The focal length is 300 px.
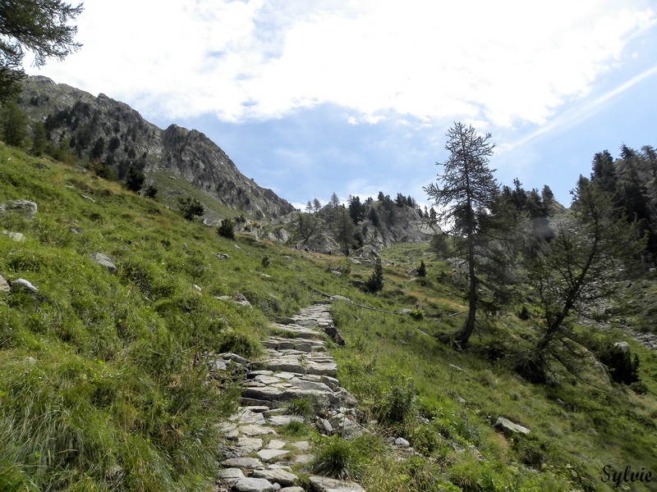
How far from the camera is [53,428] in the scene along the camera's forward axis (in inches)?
116

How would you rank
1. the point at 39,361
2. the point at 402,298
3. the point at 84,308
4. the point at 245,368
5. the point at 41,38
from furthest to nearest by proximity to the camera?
1. the point at 402,298
2. the point at 41,38
3. the point at 245,368
4. the point at 84,308
5. the point at 39,361

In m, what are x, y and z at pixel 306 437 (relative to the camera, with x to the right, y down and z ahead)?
(-0.37, 3.23, 5.12)

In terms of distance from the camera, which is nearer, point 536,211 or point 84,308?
point 84,308

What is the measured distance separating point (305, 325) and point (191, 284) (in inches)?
190

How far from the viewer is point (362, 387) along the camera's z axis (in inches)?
314

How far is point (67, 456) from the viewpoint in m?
2.85

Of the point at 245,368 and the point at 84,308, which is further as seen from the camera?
the point at 245,368

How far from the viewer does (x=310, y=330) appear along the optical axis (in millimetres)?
12164

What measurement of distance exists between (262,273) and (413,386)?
43.4 ft

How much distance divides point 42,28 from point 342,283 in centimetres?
2536

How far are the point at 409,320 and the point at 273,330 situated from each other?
1379 cm

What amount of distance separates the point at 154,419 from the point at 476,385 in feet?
44.6

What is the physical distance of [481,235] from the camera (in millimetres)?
20859

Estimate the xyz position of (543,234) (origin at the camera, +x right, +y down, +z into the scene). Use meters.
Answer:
(49.12, -2.54, 69.44)

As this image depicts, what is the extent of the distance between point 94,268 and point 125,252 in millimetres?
2787

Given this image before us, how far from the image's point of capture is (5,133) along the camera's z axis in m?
46.5

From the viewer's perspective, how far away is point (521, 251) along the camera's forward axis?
22281mm

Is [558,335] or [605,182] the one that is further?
[605,182]

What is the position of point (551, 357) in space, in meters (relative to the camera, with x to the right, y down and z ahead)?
(13.80, 6.89, 18.80)

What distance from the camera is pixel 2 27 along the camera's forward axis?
570 inches

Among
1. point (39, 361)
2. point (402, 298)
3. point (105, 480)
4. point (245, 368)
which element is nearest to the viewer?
point (105, 480)

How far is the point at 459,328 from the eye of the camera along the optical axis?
23.0 m
